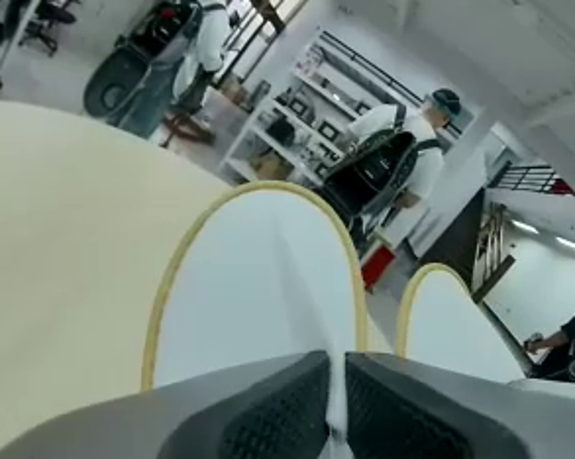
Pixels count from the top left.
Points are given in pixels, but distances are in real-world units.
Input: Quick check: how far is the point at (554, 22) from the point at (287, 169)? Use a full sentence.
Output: distance from the point at (554, 22) to the point at (287, 169) is roughly 315 cm
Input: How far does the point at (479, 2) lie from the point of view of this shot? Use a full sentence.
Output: The point at (479, 2) has a depth from the camera of 194 cm.
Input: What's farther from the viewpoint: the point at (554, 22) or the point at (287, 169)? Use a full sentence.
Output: Comparing the point at (287, 169) and the point at (554, 22), the more distant object is the point at (287, 169).
